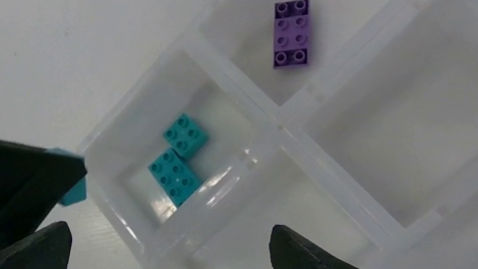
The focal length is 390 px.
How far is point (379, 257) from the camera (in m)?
0.257
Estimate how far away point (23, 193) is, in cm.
21.6
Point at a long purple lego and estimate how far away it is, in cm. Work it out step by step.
Position in the image: (293, 13)
Endpoints: (275, 34), (310, 34)
Span in the image = 310 - 275 = 35 px
Real span ≈ 3.0 cm
Distance = focal length * real span / span in the image = 390 * 3.0 / 35 = 33.4 cm
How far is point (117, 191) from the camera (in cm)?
40.1
